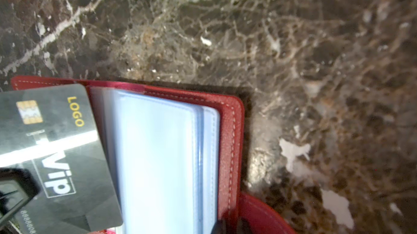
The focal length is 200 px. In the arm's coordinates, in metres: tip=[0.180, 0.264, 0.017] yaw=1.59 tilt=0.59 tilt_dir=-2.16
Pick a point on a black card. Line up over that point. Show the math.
Black card: at (45, 158)
Going straight down, the gripper lands at: (233, 222)
Offset right in the picture: about -0.096 m
Offset up in the picture: about 0.027 m
Picture right, in the arm's axes = (cos(yaw), sin(yaw)) = (cos(1.59), sin(1.59)) = (-0.019, 1.000)
Picture up, in the arm's axes = (-sin(yaw), cos(yaw)) = (-1.000, -0.019)
Move = offset right * picture right + offset up * picture up = -0.096 * (-0.019, 1.000) + 0.027 * (-1.000, -0.019) = (-0.025, -0.097) m
Goal = tip + move = (0.180, 0.264) + (-0.025, -0.097) = (0.155, 0.167) m
Length of the move = sqrt((-0.025)^2 + (-0.097)^2) = 0.100 m
Lined up before moving (within 0.02 m)? 0.100 >= 0.02, so no
